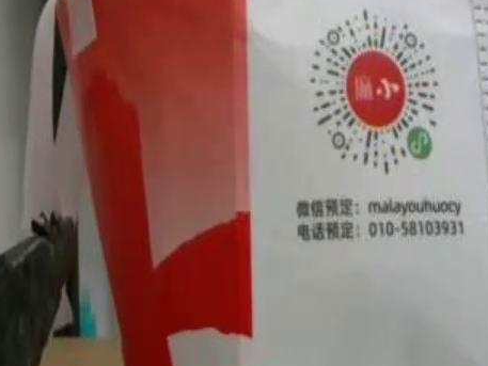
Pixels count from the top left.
will need to grip the round red logo seen at (375, 82), how wide is it
Reply in plain English.
Answer: The round red logo seen at (375, 82): about 2.2 cm.
Please tell me the depth of the round red logo seen at (375, 82) as seen from the camera. Reply in plain English.
Answer: I'd estimate 19.0 cm.
